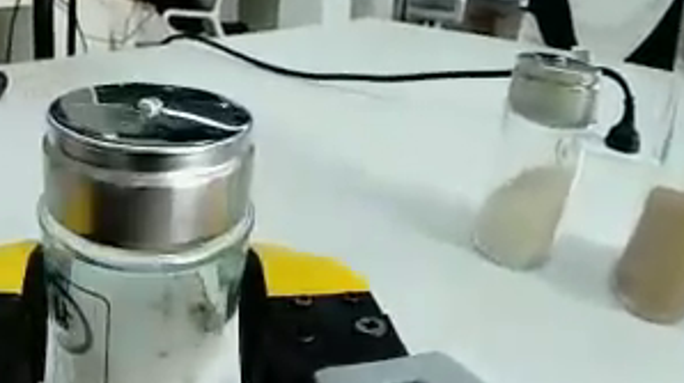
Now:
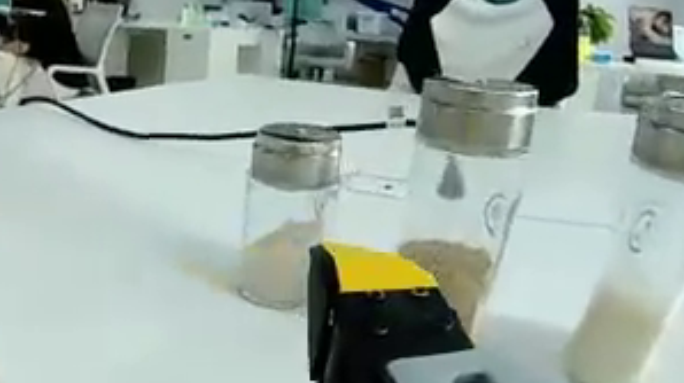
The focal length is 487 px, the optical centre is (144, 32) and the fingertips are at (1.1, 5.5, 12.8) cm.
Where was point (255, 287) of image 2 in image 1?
[494, 242]
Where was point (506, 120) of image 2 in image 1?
out of view
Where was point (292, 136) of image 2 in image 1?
[553, 63]
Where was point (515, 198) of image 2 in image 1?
out of view
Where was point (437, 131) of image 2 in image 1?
out of view
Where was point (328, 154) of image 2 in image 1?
[592, 87]
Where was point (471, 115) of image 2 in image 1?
out of view
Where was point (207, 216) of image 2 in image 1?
[408, 163]
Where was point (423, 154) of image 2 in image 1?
[680, 86]
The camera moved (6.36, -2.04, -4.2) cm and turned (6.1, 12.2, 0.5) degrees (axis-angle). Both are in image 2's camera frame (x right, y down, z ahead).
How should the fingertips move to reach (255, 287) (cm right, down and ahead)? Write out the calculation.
Match in image 1: (494, 242)
Lens distortion: too large to triangulate
Depth ≈ 21.4 cm
Right of the camera ≈ 5.6 cm
Down from the camera ≈ 12.8 cm
From the fingertips = (right, down, depth) - fingertips = (5.6, 12.8, 21.4) - (1.1, 5.5, 12.8) = (4.5, 7.3, 8.6) cm
If I closed now, would that point be between the fingertips? no
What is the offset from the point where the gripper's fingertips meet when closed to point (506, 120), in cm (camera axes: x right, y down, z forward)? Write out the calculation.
Match in image 1: out of view, so can't triangulate
Depth ≈ 14.1 cm
Right of the camera ≈ 13.4 cm
Down from the camera ≈ 3.3 cm
From the fingertips = (right, down, depth) - fingertips = (13.4, 3.3, 14.1) - (1.1, 5.5, 12.8) = (12.3, -2.2, 1.3) cm
If I closed now, would that point be between the fingertips? no
